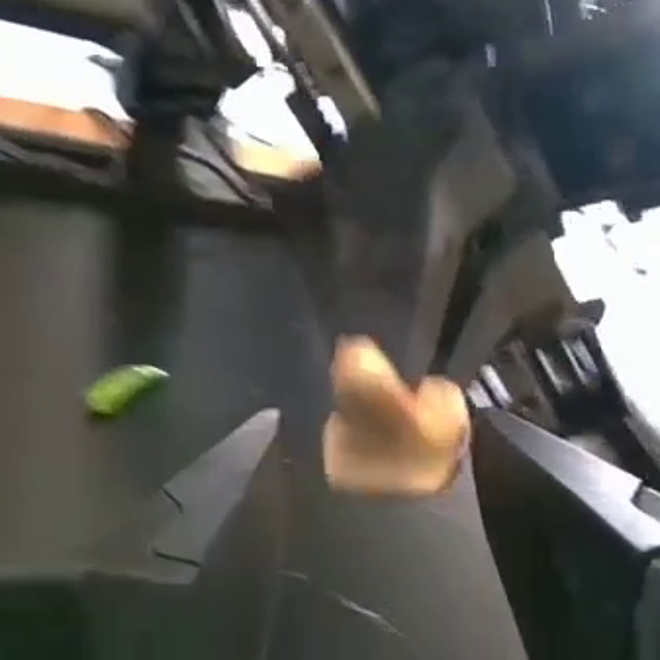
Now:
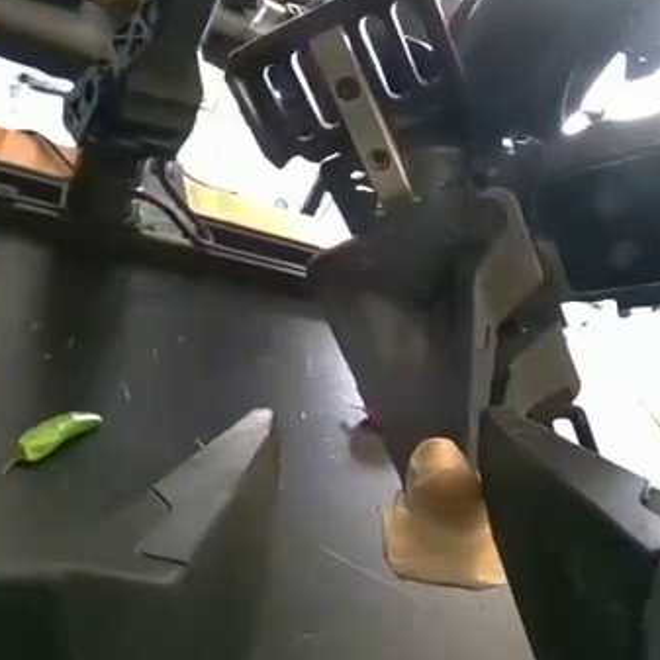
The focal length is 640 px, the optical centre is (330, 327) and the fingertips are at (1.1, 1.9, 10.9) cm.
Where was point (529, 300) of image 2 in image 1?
[503, 209]
